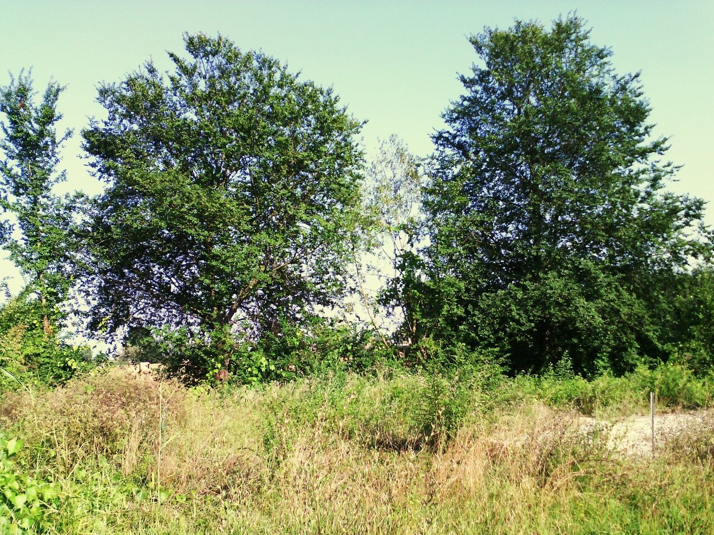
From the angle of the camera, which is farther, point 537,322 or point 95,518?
point 537,322

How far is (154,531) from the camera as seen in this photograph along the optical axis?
3996 millimetres

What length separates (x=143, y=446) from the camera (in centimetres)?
537

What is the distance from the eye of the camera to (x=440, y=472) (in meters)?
4.75

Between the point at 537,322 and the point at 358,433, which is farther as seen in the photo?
the point at 537,322

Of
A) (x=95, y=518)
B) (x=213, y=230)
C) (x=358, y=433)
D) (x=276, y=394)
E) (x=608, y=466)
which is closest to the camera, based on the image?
(x=95, y=518)

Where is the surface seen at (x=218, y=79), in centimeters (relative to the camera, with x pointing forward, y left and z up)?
(1631, 454, 620)

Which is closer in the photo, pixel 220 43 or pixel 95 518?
pixel 95 518

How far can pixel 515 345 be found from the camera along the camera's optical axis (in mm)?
16453

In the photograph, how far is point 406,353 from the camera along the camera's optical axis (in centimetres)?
1553

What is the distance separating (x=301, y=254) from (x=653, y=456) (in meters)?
11.9

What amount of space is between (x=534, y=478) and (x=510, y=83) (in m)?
15.7

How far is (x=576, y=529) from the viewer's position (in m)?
3.95

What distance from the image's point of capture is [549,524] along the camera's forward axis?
402cm

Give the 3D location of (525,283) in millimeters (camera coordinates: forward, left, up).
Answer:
(15070, -5115, -483)

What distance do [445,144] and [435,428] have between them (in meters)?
14.4

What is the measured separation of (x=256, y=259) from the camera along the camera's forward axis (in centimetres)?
1439

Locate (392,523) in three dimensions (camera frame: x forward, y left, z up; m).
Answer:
(3.80, -0.28, -1.96)

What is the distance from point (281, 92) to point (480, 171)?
7.18 m

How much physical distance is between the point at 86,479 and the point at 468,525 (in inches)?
142

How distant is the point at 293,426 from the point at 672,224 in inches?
606

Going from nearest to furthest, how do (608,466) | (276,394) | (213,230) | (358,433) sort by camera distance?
(608,466), (358,433), (276,394), (213,230)

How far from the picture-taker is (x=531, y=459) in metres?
5.03
